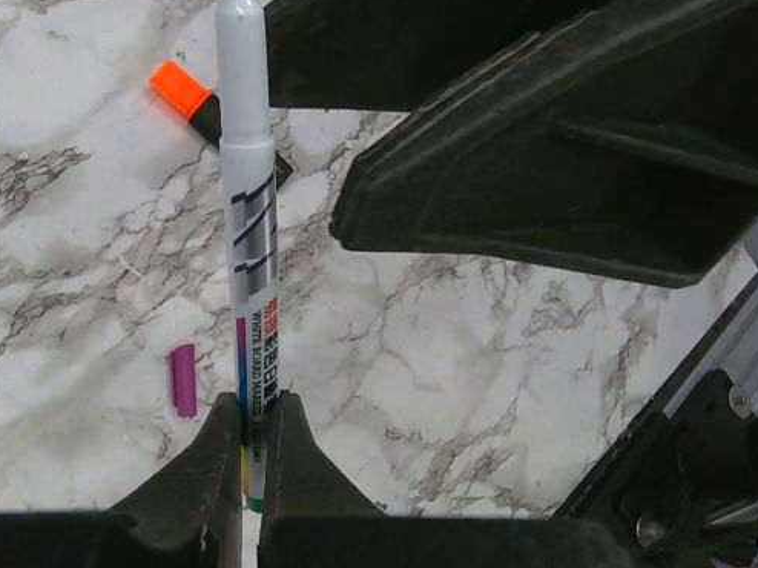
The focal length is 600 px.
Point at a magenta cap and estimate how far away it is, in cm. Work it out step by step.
Pixel: (184, 355)
Edges: (181, 346), (186, 416)
Apparent size = √((186 - 181)² + (416 - 346)²) = 70 px
Real size ≈ 4.1 cm
Depth = focal length · real size / apparent size = 600 · 4.1 / 70 = 35.1 cm
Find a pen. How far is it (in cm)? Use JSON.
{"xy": [243, 62], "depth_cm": 10.1}
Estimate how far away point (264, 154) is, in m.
0.109
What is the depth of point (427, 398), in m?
0.422
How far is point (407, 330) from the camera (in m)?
0.429
